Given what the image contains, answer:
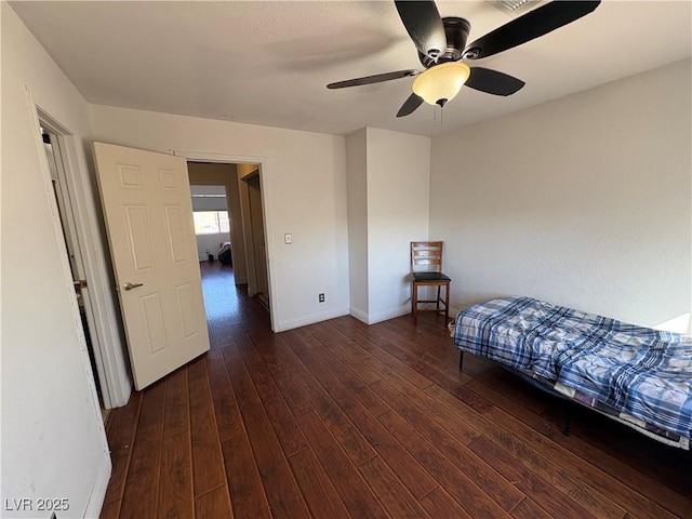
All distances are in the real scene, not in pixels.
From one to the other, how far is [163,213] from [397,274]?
104 inches

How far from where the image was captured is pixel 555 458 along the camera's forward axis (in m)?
1.61

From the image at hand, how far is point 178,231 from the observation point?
8.45 ft

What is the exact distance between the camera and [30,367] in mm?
1054

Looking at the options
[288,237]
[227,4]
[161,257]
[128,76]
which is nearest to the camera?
[227,4]

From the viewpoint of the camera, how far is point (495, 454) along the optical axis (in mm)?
1658

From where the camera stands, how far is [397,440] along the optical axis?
70.1 inches

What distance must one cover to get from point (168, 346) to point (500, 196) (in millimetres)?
3608

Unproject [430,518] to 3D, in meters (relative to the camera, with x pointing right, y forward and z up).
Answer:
(0.40, 1.33, -1.22)

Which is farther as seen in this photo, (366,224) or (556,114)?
(366,224)

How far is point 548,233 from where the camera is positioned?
268 centimetres

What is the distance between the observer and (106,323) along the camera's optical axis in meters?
2.09

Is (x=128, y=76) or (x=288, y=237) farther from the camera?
(x=288, y=237)

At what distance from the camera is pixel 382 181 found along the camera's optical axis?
338cm

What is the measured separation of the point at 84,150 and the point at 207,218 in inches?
301

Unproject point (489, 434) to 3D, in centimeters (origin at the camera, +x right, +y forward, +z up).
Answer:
(92, 181, -112)

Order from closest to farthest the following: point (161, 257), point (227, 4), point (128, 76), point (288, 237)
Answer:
point (227, 4)
point (128, 76)
point (161, 257)
point (288, 237)

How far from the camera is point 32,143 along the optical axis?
1.27 metres

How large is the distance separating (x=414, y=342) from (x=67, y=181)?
3.18 metres

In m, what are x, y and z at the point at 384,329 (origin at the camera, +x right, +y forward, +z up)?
(0.46, 3.41, -0.84)

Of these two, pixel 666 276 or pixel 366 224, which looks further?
pixel 366 224

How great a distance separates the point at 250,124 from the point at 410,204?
2.10 metres

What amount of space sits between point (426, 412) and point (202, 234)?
28.8ft
